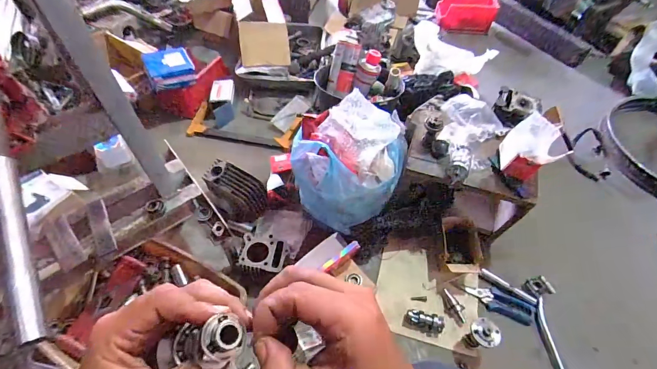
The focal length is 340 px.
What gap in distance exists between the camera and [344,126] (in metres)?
0.632

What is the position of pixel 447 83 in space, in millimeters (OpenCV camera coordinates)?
(363, -308, 1042)

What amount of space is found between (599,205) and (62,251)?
136.4cm

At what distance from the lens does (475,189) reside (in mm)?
737

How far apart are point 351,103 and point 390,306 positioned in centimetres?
48.1

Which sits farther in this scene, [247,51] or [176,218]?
[247,51]

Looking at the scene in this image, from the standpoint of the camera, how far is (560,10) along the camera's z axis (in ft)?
4.402

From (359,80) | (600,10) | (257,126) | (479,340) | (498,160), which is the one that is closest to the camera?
(479,340)

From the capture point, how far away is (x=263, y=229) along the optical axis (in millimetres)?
873

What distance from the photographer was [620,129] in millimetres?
1384

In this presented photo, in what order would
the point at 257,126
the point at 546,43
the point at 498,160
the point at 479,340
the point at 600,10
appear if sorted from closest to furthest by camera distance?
the point at 479,340
the point at 498,160
the point at 257,126
the point at 600,10
the point at 546,43

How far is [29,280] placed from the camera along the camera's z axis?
304 mm

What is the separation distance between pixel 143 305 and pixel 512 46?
168.8 centimetres

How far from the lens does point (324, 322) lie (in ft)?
0.662

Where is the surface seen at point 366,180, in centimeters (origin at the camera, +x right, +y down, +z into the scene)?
(7.8, -0.9, 70.2)

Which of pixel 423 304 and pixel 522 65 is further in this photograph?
pixel 522 65

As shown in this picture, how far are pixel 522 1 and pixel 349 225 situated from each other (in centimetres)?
135.9

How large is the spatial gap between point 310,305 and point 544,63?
1.594m

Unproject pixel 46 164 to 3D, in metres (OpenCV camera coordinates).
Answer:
(-0.684, -0.049, 0.827)

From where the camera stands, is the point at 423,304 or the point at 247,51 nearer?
the point at 423,304

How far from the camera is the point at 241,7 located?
1192 millimetres

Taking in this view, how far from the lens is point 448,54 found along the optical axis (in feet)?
3.704

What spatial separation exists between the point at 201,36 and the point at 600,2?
1547 millimetres
